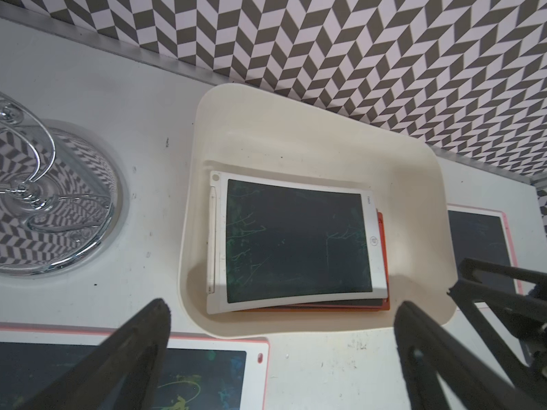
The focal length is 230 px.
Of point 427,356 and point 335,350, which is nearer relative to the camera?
point 427,356

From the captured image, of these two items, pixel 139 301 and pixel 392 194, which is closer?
pixel 139 301

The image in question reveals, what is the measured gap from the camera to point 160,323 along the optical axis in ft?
0.282

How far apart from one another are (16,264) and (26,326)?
0.059 meters

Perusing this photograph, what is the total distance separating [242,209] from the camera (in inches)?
12.27

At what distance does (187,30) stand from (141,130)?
136mm

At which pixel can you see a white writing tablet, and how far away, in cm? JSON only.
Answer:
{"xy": [297, 241], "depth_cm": 32.6}

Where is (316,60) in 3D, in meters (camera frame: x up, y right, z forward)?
(0.191, 0.059, 0.330)

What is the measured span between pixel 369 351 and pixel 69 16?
1.973 ft

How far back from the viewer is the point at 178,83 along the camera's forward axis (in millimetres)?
336

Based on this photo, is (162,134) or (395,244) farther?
(395,244)

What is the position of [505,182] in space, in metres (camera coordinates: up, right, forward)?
(0.053, 0.572, 0.601)

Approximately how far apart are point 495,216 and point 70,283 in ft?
2.544

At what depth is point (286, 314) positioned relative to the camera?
0.941ft

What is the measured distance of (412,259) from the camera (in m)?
0.392

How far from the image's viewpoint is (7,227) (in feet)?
0.699

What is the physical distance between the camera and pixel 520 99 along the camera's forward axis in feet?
1.330

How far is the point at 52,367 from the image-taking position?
0.209m
